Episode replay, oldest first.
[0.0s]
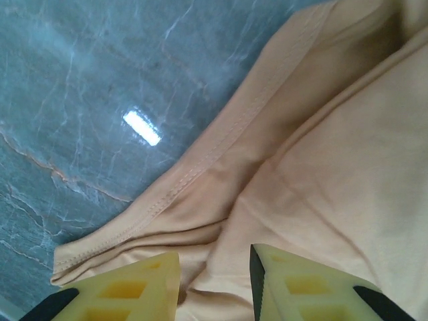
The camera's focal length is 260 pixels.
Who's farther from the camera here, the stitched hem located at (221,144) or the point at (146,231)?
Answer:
point at (146,231)
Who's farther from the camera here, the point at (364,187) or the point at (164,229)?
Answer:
point at (164,229)
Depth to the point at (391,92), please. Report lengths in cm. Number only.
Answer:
8.7
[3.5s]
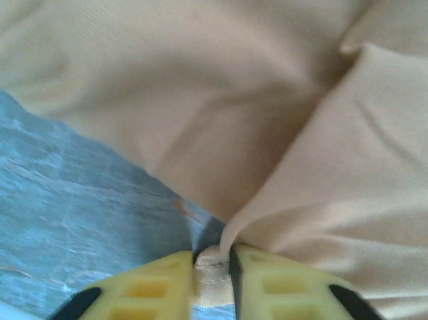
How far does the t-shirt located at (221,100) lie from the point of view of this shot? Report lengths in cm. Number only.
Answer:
6.3
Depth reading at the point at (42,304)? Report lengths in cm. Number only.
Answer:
10.6
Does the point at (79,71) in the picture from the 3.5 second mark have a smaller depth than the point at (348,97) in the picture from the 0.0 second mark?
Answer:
yes
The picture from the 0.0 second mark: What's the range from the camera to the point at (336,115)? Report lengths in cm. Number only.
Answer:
9.4
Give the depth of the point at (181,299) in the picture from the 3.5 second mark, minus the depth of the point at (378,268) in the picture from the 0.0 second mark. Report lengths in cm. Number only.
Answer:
-5.3
